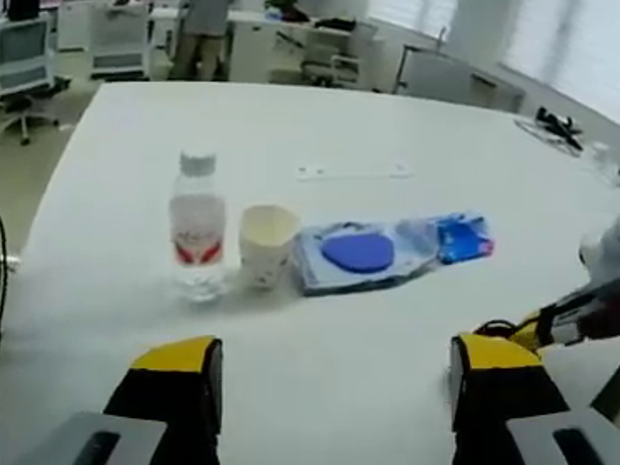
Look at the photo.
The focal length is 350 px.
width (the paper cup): 6 cm
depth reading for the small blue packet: 58 cm
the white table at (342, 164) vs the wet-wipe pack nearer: The wet-wipe pack
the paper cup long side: 10 cm
